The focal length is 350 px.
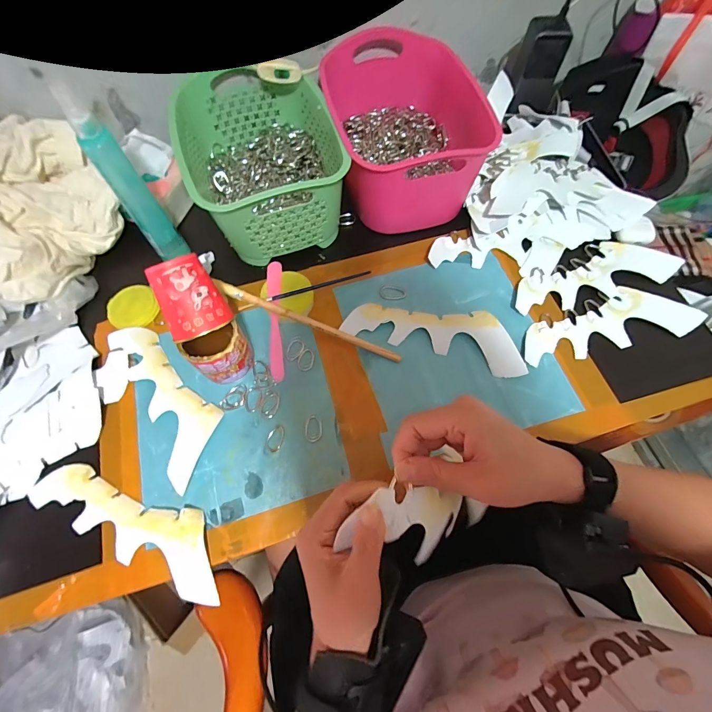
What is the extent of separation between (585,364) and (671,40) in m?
0.594

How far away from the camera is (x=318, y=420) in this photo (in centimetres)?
40.7

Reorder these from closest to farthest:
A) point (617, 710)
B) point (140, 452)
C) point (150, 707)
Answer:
point (617, 710) < point (140, 452) < point (150, 707)

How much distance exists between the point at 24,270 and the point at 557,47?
84.0cm

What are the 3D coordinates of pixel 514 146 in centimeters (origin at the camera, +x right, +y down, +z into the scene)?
(24.5, -32.4, 54.8)

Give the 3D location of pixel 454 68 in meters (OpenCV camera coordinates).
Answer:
(0.139, -0.404, 0.499)

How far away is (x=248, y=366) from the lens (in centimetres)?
42.2

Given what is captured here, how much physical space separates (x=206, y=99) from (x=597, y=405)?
0.646m

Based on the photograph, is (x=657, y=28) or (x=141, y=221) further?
(x=657, y=28)

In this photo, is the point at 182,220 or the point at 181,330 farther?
the point at 182,220

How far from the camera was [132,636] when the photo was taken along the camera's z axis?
895mm

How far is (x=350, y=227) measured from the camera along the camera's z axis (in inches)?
21.39

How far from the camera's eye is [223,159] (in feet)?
1.761

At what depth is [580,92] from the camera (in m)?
0.672

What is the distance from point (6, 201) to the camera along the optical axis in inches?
16.80

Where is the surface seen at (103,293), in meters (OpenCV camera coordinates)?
(-0.350, -0.086, 0.490)

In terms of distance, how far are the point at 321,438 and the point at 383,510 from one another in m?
0.171

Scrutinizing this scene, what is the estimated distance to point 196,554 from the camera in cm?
34.6

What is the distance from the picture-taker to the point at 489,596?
342 mm

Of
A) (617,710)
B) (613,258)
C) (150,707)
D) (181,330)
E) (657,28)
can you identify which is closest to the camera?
(617,710)

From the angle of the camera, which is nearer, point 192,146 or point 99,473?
point 99,473

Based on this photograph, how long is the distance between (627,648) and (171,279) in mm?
435

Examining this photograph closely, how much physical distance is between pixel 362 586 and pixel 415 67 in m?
0.661
